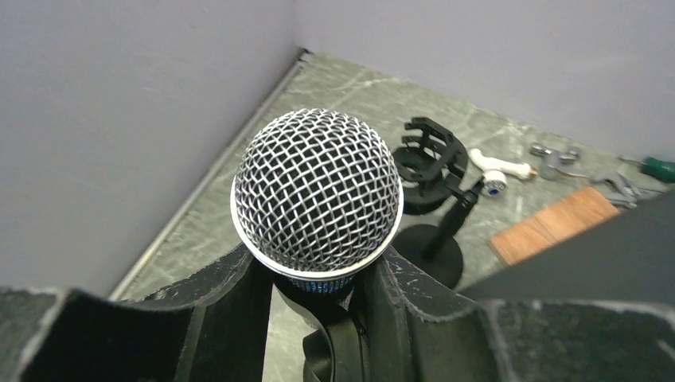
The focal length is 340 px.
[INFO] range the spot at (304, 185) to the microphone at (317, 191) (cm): 0.4
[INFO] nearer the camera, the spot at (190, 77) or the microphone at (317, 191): microphone at (317, 191)
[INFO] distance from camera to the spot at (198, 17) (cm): 45.3
